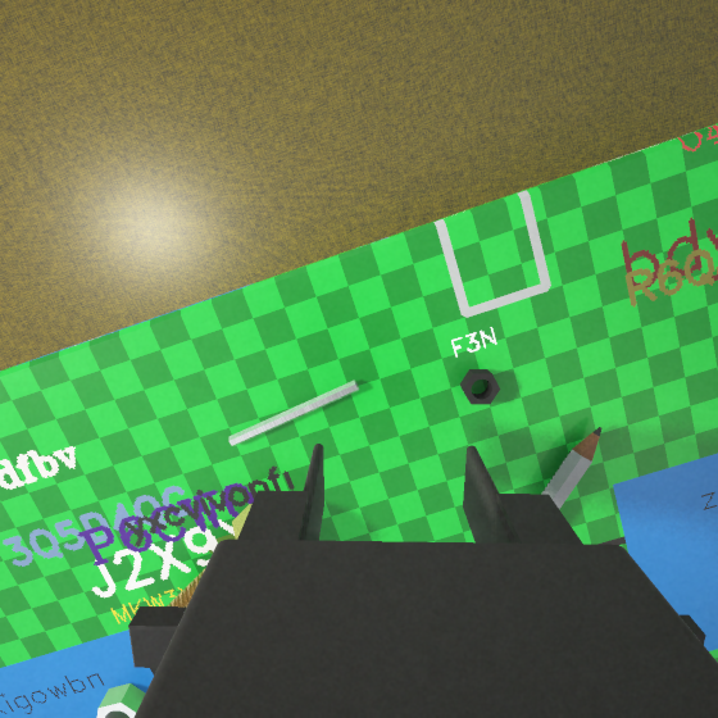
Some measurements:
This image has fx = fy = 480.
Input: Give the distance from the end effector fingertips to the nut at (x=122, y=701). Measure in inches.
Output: 7.0 in
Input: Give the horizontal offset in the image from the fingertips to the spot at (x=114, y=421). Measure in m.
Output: 0.113 m to the left
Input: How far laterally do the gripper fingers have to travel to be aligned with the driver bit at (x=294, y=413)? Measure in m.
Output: 0.038 m to the left
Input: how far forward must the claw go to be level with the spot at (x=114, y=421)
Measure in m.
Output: 0.038 m
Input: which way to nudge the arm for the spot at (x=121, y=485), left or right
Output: left
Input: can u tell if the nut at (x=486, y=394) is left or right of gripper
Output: right
